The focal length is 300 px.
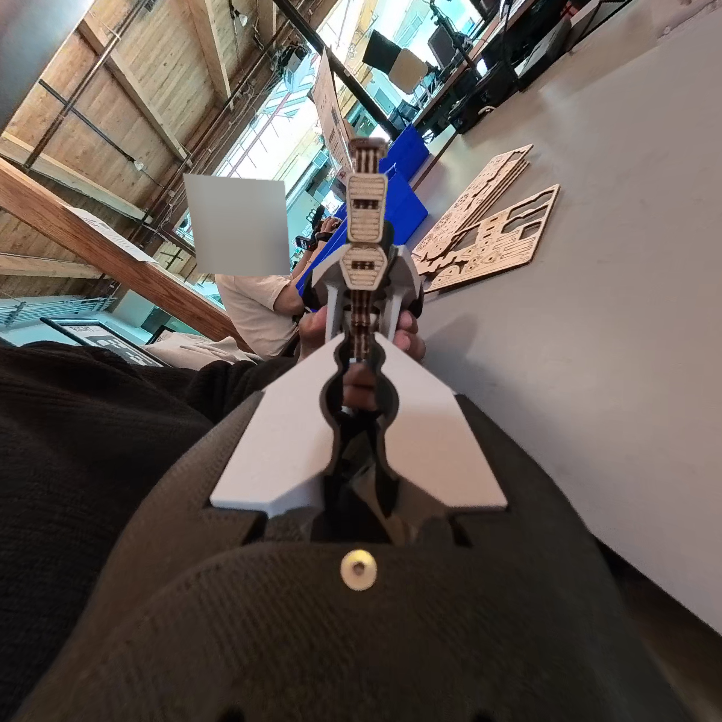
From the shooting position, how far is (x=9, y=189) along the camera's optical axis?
145.9cm

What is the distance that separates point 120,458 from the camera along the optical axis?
0.235 meters

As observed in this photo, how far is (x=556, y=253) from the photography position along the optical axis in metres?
0.224

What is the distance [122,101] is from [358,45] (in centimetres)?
371.4

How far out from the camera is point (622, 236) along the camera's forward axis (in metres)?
0.186

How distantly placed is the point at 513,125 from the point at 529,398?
524mm

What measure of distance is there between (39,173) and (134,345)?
12.644 feet

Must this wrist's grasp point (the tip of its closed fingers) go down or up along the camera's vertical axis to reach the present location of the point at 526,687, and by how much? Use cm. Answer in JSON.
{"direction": "down", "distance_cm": 5.6}

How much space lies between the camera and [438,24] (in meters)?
1.748

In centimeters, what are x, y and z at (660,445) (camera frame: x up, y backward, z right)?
(-3.2, -11.5, 11.3)

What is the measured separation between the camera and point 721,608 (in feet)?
0.276

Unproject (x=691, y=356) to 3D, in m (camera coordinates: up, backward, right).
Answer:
(0.002, -0.123, 0.134)

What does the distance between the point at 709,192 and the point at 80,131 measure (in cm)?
510.3

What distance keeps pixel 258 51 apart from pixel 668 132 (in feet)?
23.260

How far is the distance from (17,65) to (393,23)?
200.03 inches

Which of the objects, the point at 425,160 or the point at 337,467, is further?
the point at 425,160

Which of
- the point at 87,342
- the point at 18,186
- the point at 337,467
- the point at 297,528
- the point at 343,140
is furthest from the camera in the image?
the point at 18,186

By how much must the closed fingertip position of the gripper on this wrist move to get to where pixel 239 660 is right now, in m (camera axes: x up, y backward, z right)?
(-0.055, 0.112, -0.016)

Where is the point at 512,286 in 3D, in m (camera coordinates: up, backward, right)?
(0.059, -0.242, 0.121)

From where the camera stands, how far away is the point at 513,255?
259mm

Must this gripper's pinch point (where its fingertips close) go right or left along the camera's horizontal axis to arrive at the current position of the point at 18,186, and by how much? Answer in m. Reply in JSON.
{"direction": "left", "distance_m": 1.653}

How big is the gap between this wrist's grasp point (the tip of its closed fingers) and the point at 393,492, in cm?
9.2

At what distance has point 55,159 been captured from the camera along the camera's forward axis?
127.79 inches

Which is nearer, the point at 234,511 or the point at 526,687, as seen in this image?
the point at 526,687

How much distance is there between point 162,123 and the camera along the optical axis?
3.909 metres

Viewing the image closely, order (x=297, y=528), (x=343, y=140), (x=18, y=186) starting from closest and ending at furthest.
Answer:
(x=297, y=528) → (x=343, y=140) → (x=18, y=186)

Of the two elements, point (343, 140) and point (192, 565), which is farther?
point (343, 140)
